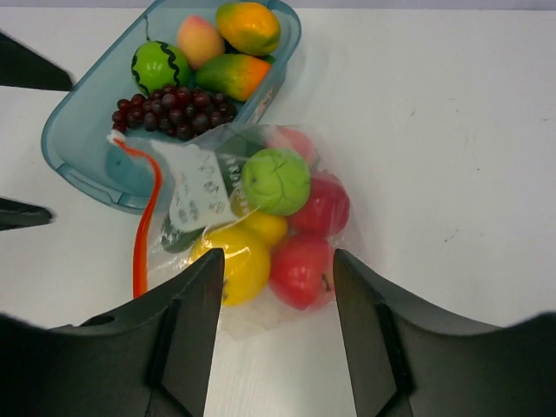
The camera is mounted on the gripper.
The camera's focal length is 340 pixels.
**Tell me whether the jaws would still fall short of the translucent blue tray near x=78, y=152 once pushed 600 mm along their axis. Yes or no?**
No.

**Relative to where the hand is now, is the translucent blue tray near x=78, y=152 left or right?**
Confirmed: left.

**Tell me how much farther the gripper must advance to line up with the yellow lemon near x=246, y=252. [mm]**
Roughly 83 mm ahead of the tips.

**Do I correct left or right to get aligned with the yellow lemon near x=246, y=252?**
From what I can see, left.

